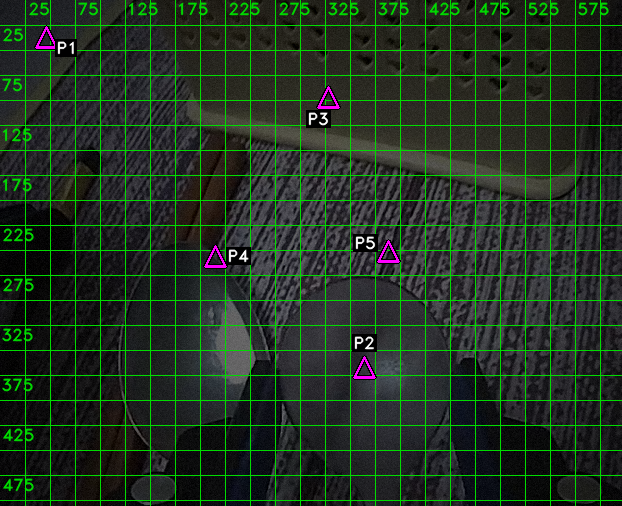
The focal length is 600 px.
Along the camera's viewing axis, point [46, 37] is 26.1 cm out.
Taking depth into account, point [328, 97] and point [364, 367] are 8.0 cm apart.
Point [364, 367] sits 12.8 cm from the camera.
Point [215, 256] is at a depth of 15.6 cm.
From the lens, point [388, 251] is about 16.0 cm away.
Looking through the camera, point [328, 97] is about 16.8 cm away.
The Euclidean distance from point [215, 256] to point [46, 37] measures 18.3 cm.
